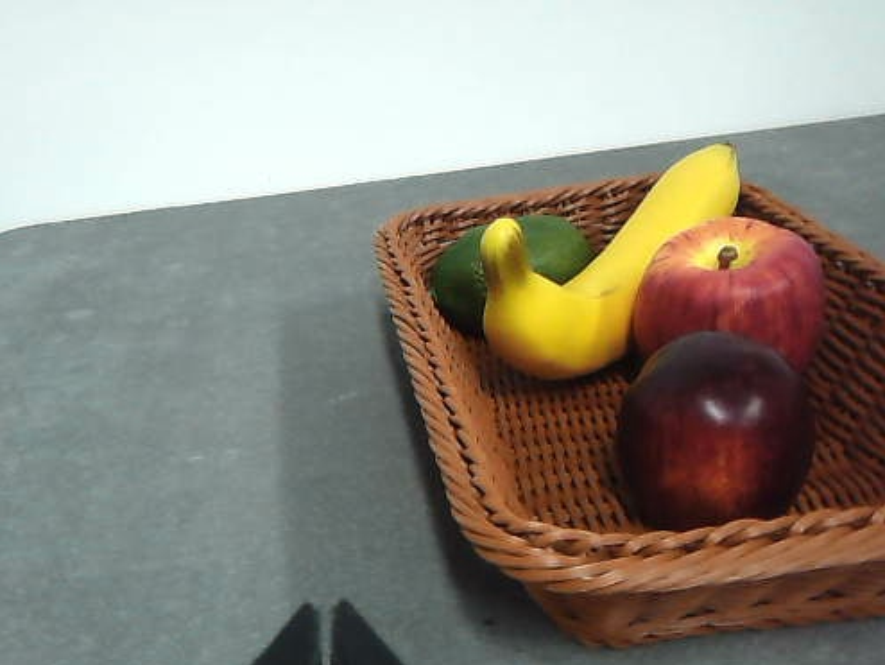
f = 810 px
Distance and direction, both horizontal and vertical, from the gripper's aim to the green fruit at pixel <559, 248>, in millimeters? right by 111 mm, up by 16 mm
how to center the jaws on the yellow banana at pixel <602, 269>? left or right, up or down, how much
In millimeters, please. right by 123 mm, up by 11 mm
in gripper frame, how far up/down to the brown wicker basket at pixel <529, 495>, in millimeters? down by 61 mm
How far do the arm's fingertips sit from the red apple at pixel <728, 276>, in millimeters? 251 mm
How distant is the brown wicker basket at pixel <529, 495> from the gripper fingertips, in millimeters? 202 mm
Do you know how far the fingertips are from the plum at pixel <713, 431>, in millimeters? 176 mm
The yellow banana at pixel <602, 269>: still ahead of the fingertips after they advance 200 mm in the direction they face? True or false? true
